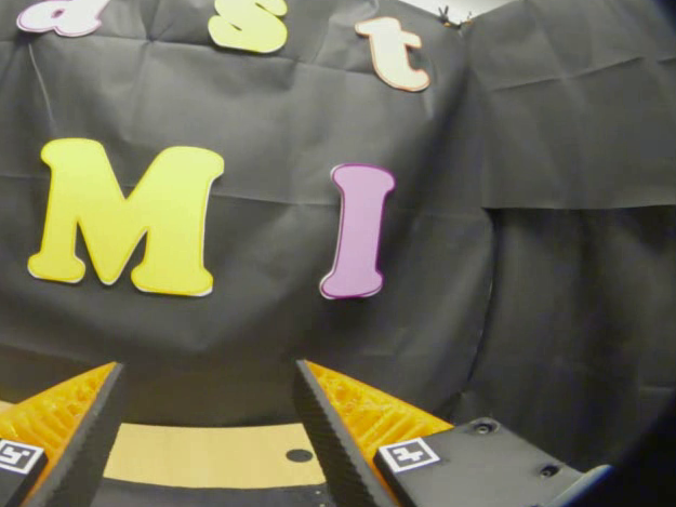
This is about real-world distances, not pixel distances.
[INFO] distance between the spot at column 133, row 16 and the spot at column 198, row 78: 26.1cm
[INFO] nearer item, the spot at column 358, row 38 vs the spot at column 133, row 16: The spot at column 133, row 16
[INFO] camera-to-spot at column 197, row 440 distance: 54.6cm
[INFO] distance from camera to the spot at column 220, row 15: 59.6cm
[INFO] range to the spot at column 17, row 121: 39.8cm
